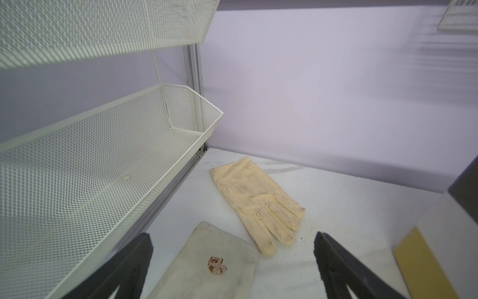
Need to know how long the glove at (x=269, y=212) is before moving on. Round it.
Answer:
My estimate is 25 cm.
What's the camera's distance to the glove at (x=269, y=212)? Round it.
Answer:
The depth is 37 cm.
